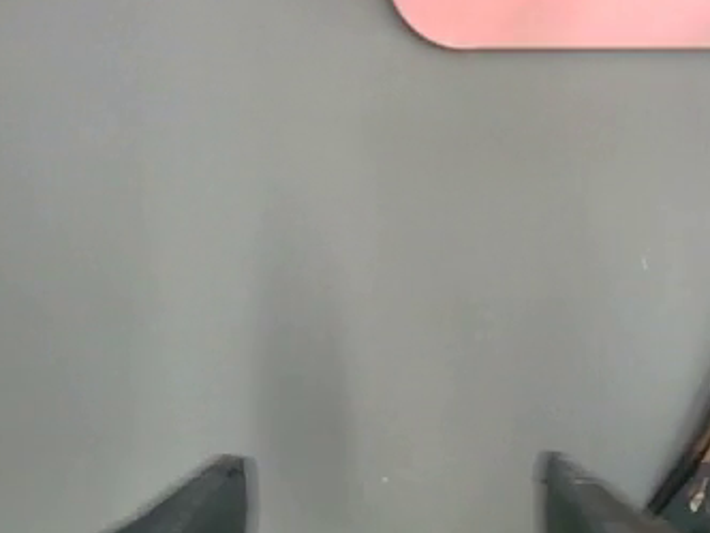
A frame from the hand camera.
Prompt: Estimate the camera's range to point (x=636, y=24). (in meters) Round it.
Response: about 0.30 meters

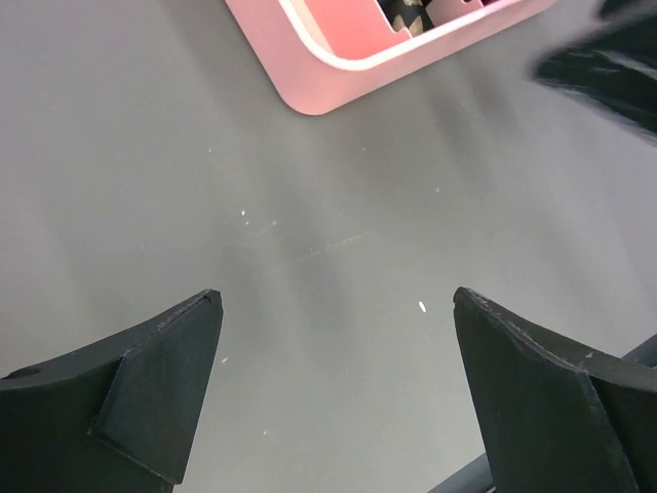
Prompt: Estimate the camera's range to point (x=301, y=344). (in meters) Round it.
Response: about 0.26 meters

